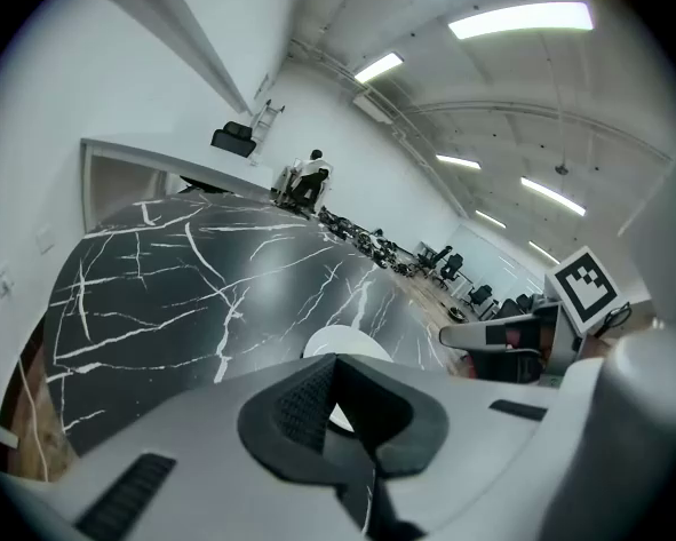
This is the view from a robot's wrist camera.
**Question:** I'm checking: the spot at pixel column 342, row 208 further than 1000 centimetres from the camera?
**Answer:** no

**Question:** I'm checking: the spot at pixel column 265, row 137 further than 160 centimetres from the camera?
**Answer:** yes

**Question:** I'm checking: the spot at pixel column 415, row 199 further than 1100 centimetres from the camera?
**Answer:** no

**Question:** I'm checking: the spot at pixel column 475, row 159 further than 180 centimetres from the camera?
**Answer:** yes

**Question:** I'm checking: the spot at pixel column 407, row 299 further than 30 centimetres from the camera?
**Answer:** yes

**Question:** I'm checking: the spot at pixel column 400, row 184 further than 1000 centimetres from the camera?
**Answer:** no

